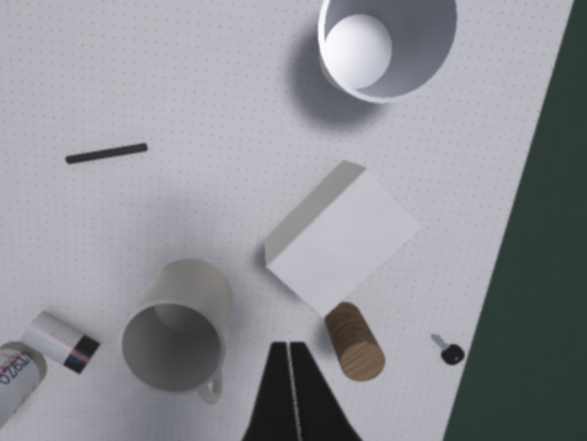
What's the length of the vector from the mug seen at (180, 333) to the spot at (192, 66) (centimetres)? -> about 24 cm
How far from the camera would you say the block seen at (338, 237) is (centimetres)? -> about 29 cm
I'd like to know the distance between the block seen at (338, 237) and the cup seen at (389, 24). (Unit: centimetres) -> about 17 cm
Please tell me the depth of the battery seen at (59, 342) as seen from the camera. (Unit: centimetres) -> about 34 cm
What depth does the camera see the spot at (126, 229) at (centimetres)? -> about 35 cm
What's the spatial distance between the battery seen at (59, 342) and the key seen at (449, 350) (centimetres)? -> about 37 cm
the camera and the mug seen at (180, 333) less than 30 cm apart? -> no
